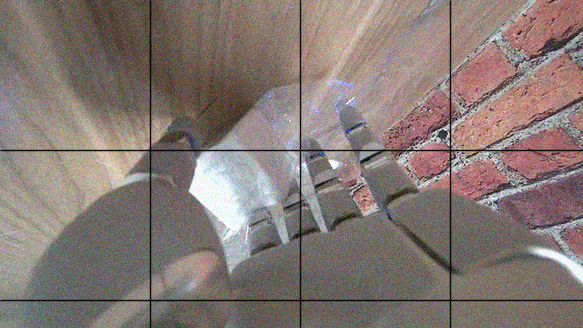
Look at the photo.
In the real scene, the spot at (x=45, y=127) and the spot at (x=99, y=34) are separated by 3.4 cm, point to point.
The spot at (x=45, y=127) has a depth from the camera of 7.3 cm.
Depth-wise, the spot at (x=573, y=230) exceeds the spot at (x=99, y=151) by 32.5 cm.
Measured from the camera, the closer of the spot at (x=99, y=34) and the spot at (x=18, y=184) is the spot at (x=99, y=34).
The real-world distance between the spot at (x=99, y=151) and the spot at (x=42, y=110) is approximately 2.6 cm.
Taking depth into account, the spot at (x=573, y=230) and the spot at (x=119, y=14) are 59.1 cm apart.
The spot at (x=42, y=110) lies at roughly 6.9 cm from the camera.
